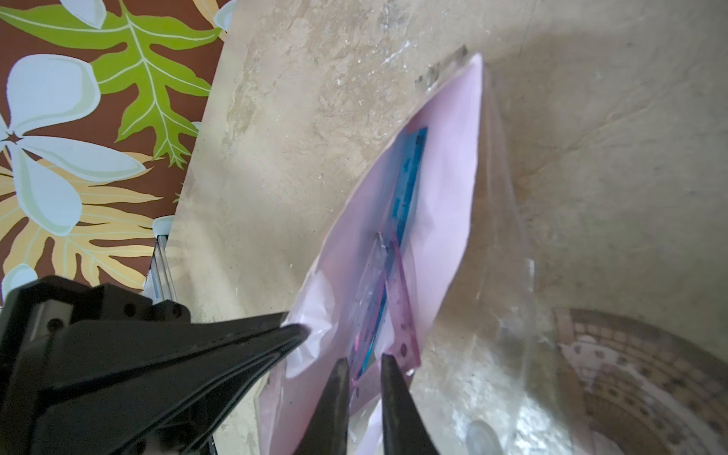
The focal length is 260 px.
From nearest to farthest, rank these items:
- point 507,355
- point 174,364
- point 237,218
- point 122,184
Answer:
point 174,364, point 507,355, point 237,218, point 122,184

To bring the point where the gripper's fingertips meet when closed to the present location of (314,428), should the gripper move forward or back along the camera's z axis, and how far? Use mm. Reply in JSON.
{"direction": "back", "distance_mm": 32}

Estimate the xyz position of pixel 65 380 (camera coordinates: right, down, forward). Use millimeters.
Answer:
(-95, 46, 81)

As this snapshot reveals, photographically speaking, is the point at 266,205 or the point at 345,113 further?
the point at 266,205

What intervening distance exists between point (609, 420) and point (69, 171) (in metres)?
0.64

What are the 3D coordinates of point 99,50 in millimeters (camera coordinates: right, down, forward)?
(-372, -232, 360)

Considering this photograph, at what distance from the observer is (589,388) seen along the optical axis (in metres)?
0.10

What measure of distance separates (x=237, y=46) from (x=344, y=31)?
238 mm

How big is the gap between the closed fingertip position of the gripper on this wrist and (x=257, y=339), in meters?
0.04

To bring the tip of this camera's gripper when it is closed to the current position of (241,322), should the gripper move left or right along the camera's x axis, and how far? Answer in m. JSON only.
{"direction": "left", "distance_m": 0.050}

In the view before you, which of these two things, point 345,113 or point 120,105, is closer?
point 345,113

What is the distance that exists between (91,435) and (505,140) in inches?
7.30

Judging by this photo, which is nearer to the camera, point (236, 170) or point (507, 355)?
point (507, 355)

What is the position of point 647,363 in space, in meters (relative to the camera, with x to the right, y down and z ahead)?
(0.098, 0.044, 0.087)

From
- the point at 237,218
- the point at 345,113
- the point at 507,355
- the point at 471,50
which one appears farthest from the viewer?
the point at 237,218

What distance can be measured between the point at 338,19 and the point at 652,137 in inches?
8.81

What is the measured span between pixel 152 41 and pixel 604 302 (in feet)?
1.91

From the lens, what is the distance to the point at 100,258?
47.6 centimetres

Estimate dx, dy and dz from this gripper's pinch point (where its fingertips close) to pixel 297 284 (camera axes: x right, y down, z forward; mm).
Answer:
(-54, -5, 119)

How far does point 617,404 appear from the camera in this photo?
0.298 feet

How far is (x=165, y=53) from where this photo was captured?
0.40m

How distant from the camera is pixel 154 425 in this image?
0.08 m

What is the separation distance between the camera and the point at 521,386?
0.358 feet

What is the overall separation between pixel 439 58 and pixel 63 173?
0.56 m

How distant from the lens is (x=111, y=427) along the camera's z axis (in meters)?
0.08

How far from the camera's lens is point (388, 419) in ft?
0.22

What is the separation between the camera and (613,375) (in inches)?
3.62
